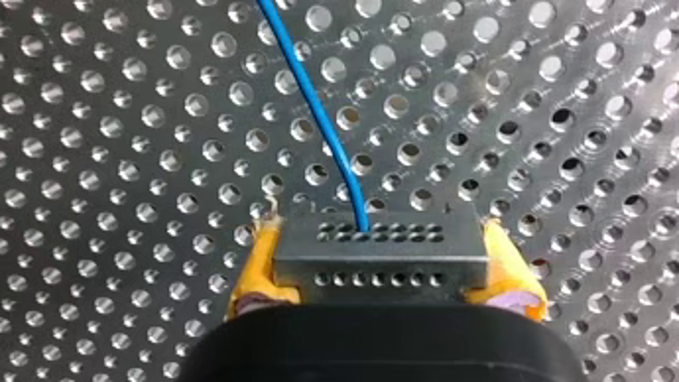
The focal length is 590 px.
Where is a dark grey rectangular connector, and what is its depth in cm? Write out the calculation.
Location: (416, 260)
Edge pixels: (274, 259), (486, 256)
Apparent size = √((486 - 274)² + (259 - 256)²) = 212 px
True size ≈ 4.0 cm
Distance = focal length × true size / apparent size = 590 × 4.0 / 212 = 11.1 cm
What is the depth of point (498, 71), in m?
0.22
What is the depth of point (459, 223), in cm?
12.0
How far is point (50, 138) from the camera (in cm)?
25.8
